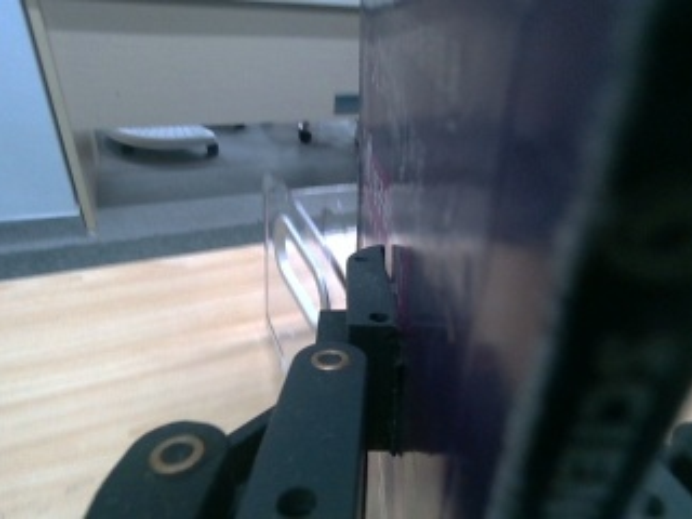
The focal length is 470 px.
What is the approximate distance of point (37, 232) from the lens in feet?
4.62

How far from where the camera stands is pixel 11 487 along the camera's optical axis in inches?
10.29

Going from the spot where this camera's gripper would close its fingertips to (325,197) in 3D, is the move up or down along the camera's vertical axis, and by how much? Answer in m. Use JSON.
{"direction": "up", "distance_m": 0.049}

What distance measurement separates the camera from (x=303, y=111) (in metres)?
1.54

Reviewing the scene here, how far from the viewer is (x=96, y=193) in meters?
1.66

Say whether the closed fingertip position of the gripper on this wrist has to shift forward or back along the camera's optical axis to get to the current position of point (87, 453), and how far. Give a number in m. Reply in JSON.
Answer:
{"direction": "forward", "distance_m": 0.168}

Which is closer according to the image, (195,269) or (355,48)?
(195,269)

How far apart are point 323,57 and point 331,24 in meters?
0.10

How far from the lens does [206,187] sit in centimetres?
177.8

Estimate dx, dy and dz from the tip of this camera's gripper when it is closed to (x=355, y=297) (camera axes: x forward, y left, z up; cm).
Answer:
(-1.8, 0.9, 0.0)

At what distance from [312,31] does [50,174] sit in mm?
865

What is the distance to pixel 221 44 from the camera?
133.1 centimetres

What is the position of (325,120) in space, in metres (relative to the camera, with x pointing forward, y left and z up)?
(1.591, 0.069, 0.472)

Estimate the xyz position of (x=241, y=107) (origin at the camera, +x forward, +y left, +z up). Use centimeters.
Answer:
(145.7, 32.4, 47.2)

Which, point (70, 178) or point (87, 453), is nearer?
point (87, 453)

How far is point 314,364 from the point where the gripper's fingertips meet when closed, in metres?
0.04

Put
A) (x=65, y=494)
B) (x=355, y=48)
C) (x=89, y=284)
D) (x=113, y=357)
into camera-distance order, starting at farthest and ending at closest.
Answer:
(x=355, y=48) → (x=89, y=284) → (x=113, y=357) → (x=65, y=494)

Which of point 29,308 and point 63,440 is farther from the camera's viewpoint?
point 29,308

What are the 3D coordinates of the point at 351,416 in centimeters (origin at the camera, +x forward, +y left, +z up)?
(6.4, -0.1, -2.1)

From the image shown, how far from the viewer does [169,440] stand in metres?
0.06

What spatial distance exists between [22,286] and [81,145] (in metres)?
1.25

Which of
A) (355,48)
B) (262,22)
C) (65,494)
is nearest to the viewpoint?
(65,494)

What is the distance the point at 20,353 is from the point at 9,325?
0.03 m

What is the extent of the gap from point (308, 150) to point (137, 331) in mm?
1859

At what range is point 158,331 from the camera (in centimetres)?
36.4

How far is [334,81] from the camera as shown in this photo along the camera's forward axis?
1.52 m

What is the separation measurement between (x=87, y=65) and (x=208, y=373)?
4.031 feet
